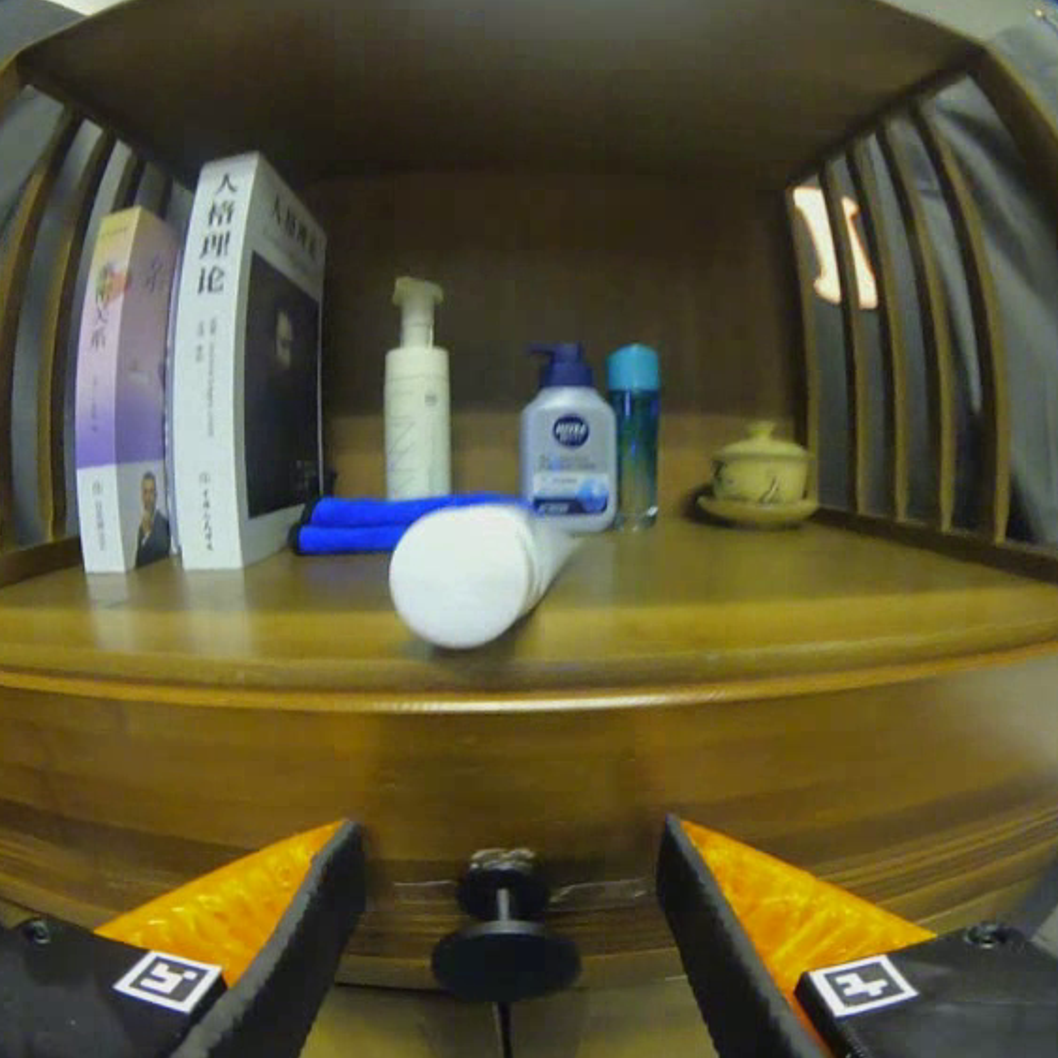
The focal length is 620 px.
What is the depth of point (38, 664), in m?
0.149
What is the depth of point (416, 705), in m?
0.148
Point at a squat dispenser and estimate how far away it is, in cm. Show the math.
Position in the image: (568, 461)
Edges: (521, 439), (617, 439)
Span in pixels = 617 - 521 = 96 px
Real span ~ 6.1 cm
Depth = focal length * real span / span in pixels = 620 * 6.1 / 96 = 39.4 cm
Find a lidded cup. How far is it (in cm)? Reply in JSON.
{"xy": [760, 472], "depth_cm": 40.0}
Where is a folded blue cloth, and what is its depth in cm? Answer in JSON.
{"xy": [373, 517], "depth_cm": 32.7}
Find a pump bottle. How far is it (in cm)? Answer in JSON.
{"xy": [414, 393], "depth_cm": 37.3}
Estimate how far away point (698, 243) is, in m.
0.460
